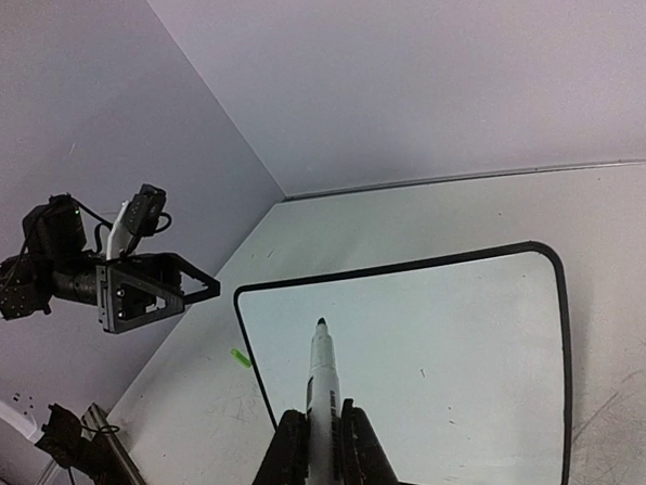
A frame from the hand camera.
How much greater is the camera distance to the surface at column 275, row 337 than to the white marker located at column 322, row 378 in m? Answer: About 0.24 metres.
The surface at column 602, row 33 and the surface at column 173, row 468: which one is nearer to the camera? Answer: The surface at column 602, row 33.
Camera-to-surface at column 621, row 271 range in m? Answer: About 0.34 metres.
